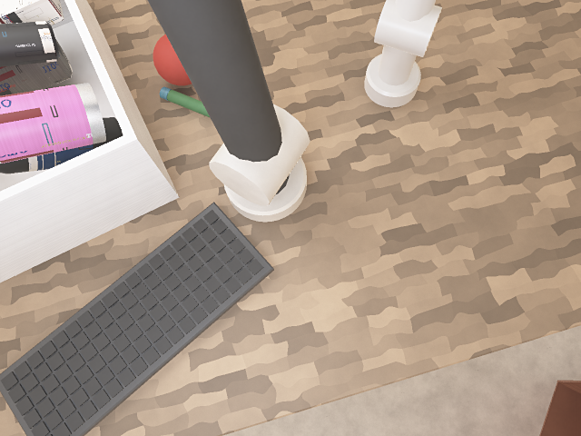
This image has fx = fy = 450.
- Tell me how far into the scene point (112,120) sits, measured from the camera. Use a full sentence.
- The distance from the camera to point (112,120) is 60.0cm.
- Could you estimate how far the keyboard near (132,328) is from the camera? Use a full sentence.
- From the look of it, the keyboard near (132,328) is 57.2cm from the camera.
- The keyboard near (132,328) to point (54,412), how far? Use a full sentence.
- The distance from the keyboard near (132,328) to point (54,412) is 13.2cm.
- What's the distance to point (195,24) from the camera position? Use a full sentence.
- From the lens, point (195,24) is about 33.3cm away.
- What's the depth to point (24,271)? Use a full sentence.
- In this image, the depth of point (24,271) is roughly 62.0cm.
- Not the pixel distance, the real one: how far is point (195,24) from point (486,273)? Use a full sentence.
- Taking depth into account, point (195,24) and point (486,273) are 47.7cm apart.
